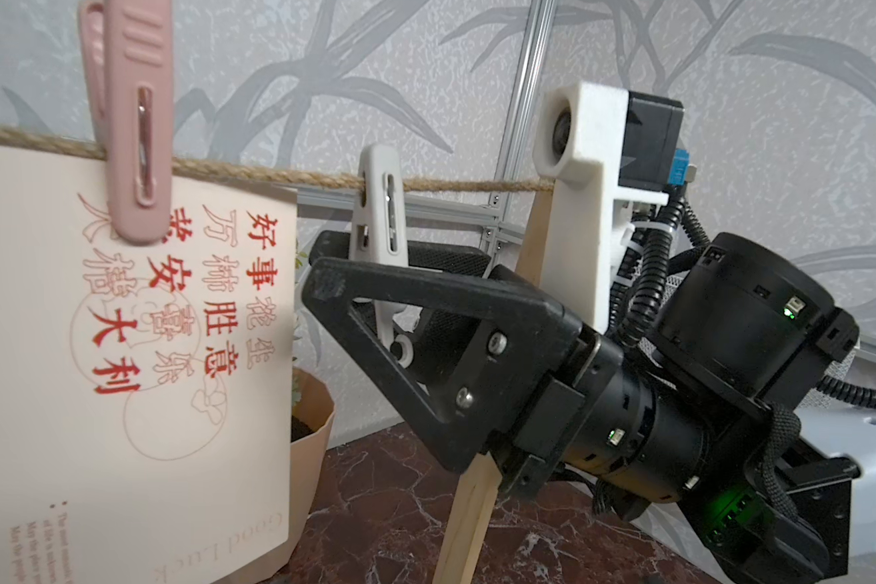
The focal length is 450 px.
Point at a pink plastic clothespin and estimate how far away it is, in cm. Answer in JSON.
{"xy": [123, 21], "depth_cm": 10.4}
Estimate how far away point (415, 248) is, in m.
0.193
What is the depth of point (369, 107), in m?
0.635
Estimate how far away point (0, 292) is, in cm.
11.3
